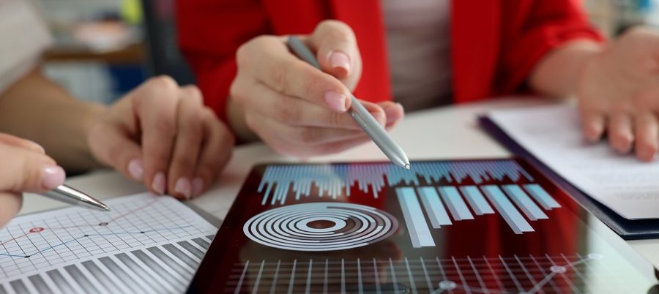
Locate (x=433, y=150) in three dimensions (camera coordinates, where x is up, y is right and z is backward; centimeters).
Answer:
(0, 10, -52)

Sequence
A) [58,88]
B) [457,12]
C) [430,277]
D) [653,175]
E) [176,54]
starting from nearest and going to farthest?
[430,277] → [653,175] → [58,88] → [457,12] → [176,54]

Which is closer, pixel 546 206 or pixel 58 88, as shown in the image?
pixel 546 206

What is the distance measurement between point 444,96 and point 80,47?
154 centimetres

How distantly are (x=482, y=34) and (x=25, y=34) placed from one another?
0.59m

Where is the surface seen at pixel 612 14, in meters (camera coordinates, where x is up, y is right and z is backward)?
(0.50, 1.07, -2.08)

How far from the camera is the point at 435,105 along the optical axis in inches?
32.0

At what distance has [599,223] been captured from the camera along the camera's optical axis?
1.06 ft

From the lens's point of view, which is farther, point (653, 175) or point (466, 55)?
point (466, 55)

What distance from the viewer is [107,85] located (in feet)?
8.32

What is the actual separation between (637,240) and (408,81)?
517 millimetres

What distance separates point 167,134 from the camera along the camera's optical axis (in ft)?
1.43

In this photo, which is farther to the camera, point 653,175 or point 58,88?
point 58,88

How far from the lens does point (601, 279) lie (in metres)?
0.25

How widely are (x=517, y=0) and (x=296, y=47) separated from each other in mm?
482

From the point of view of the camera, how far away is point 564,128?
0.57 m

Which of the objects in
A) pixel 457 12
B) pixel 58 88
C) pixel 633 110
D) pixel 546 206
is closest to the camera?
pixel 546 206

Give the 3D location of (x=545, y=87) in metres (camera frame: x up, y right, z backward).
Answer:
(0.08, 0.29, -0.73)

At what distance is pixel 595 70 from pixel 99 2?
9.20 ft

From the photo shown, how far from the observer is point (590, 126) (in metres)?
0.53

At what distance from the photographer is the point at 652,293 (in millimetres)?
238

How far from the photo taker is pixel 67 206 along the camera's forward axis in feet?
1.26

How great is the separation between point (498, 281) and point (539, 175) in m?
0.19
